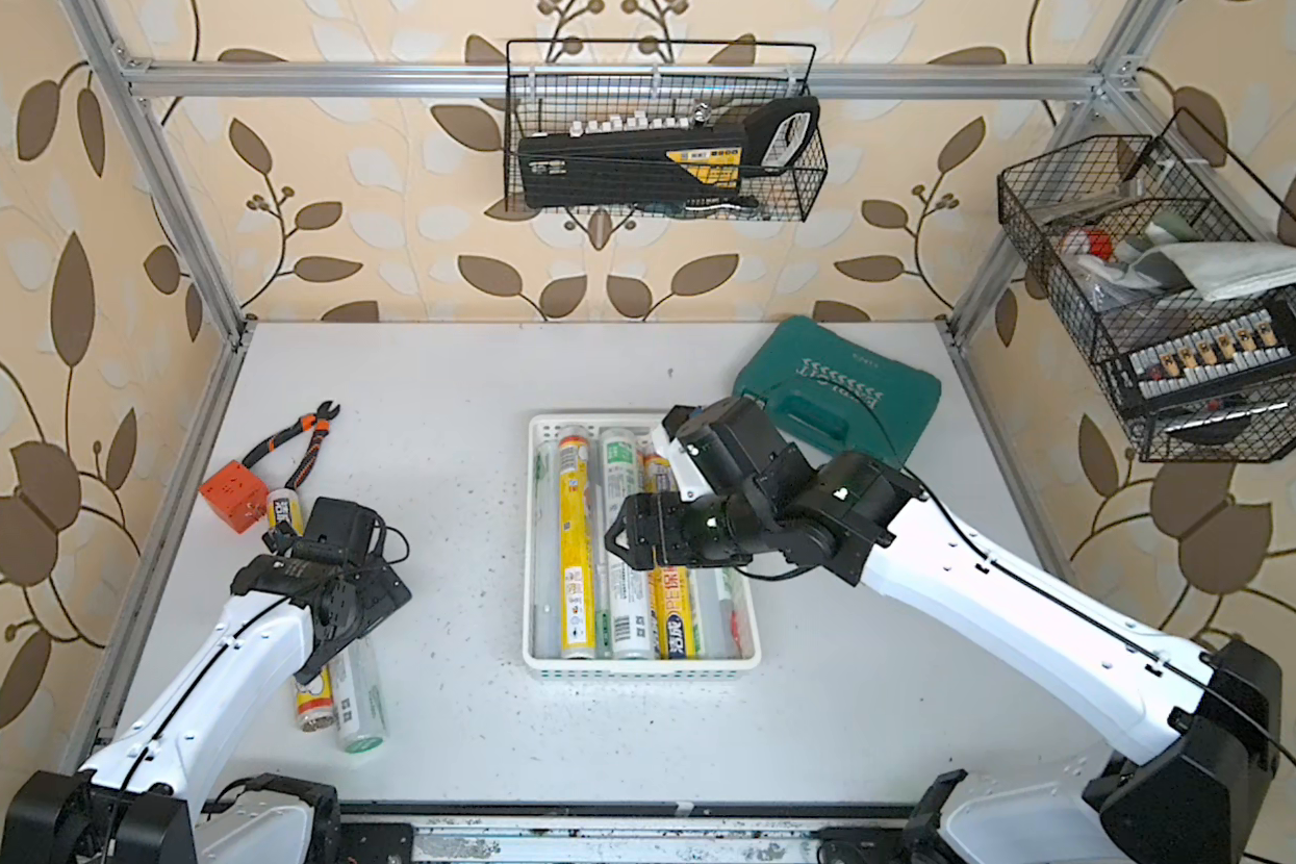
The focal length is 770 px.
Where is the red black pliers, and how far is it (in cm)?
(319, 423), 109.5 cm
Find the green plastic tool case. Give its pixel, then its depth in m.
(826, 385), 1.089 m
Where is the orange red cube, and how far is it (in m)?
(233, 493), 0.969 m
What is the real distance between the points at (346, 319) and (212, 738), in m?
0.869
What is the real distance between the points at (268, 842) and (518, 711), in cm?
32.6
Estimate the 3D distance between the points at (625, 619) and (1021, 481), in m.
0.663
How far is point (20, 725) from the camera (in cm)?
78.8
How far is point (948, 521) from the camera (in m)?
0.501
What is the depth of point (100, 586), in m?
0.948
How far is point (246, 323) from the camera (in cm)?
126.6
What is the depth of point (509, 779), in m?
0.815
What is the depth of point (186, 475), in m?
1.111
